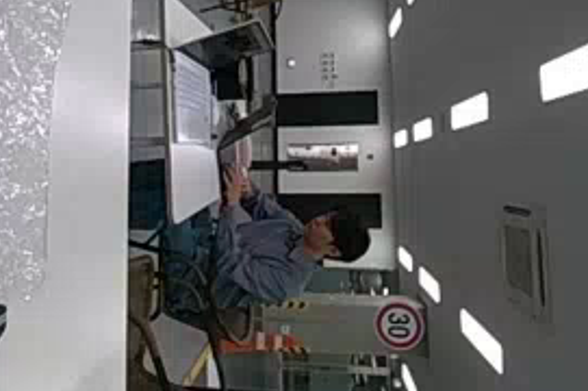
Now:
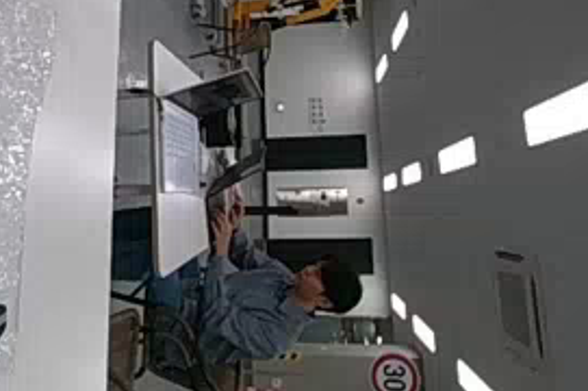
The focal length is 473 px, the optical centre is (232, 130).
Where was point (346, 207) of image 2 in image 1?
[356, 163]
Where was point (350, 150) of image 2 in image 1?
[361, 106]
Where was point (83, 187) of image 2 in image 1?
[100, 137]
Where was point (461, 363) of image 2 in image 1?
[464, 312]
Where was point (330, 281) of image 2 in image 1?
[339, 230]
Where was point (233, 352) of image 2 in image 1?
[244, 297]
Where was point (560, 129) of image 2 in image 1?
[577, 84]
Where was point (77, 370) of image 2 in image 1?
[99, 300]
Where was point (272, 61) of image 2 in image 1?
[283, 16]
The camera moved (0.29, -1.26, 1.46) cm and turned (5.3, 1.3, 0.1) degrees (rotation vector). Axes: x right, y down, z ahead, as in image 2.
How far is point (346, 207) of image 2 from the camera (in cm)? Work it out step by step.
Same point in image 1: (356, 163)
Lens distortion: small
With the camera's turn undone = (356, 163) rotated by (-5.3, -1.3, -0.1) degrees = (346, 207)
Parallax in x = 346 - 346 = 0 px, too small to triangulate
Depth ≈ 792.3 cm
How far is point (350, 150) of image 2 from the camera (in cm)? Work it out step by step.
Same point in image 1: (361, 106)
Lens distortion: small
With the camera's turn undone = (361, 106) rotated by (-5.3, -1.3, -0.1) degrees = (349, 150)
Parallax in x = 349 - 350 = -1 px, too small to triangulate
Depth ≈ 789.9 cm
